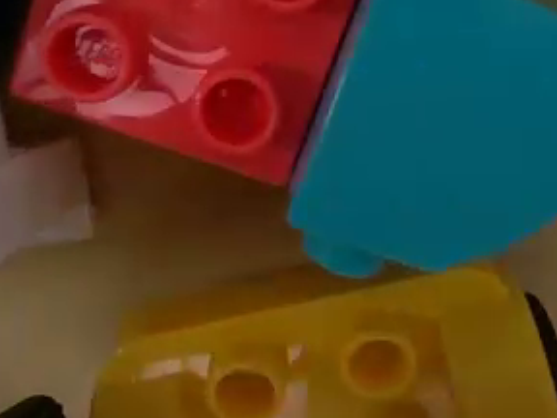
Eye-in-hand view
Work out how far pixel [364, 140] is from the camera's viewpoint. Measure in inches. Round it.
Estimated at 3 in.
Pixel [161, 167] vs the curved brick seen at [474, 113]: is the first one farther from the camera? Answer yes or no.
yes
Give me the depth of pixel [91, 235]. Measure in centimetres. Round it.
Close to 12 cm.
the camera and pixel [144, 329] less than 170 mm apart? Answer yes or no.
yes
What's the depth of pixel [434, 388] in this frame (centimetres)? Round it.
Roughly 9 cm.
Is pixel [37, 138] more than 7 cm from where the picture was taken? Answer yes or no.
yes
